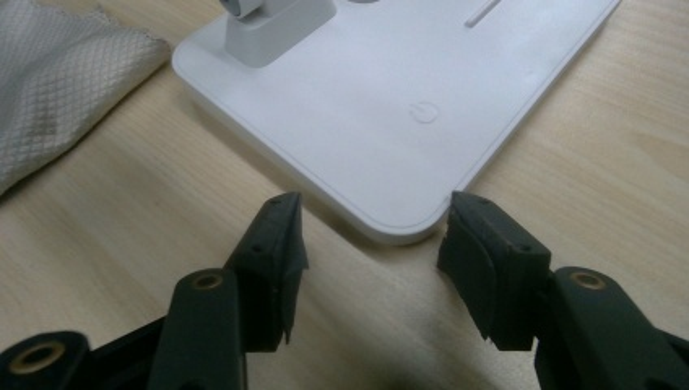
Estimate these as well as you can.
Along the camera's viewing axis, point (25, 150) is 13 centimetres out.
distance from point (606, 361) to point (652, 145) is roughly 12 centimetres
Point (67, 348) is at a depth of 5 centimetres.
